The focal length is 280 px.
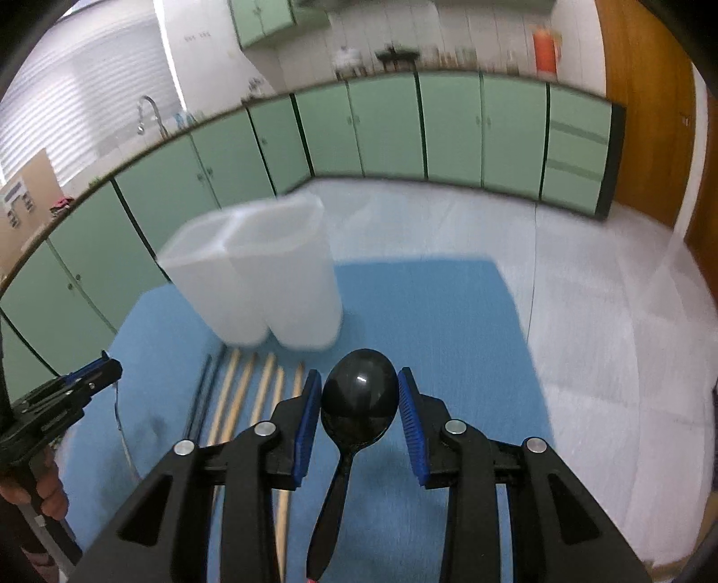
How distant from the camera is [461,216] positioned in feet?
4.279

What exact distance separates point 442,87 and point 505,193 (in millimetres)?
717

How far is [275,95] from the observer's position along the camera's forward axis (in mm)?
1408

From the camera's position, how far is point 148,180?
0.951 metres

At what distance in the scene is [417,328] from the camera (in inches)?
10.24

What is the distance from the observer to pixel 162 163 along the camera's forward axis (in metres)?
0.978

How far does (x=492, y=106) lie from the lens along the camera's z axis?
1.040 m

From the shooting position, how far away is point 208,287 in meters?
0.207

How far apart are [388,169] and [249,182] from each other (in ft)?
2.987

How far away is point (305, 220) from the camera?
217mm

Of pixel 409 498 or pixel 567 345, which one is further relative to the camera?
pixel 567 345

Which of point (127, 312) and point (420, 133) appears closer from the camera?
point (127, 312)

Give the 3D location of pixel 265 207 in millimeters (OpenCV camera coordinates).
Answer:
(-82, -85, 220)

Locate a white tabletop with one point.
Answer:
[605,314]

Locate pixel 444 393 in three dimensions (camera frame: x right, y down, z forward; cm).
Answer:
(7.0, 7.2, 20.9)

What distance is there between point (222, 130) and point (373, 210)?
101.8 centimetres

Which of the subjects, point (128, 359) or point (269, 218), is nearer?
point (269, 218)

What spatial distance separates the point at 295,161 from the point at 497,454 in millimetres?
2119

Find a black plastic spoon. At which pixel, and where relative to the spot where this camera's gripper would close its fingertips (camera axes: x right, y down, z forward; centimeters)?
(359, 398), offset (-0.1, 0.0, -2.5)
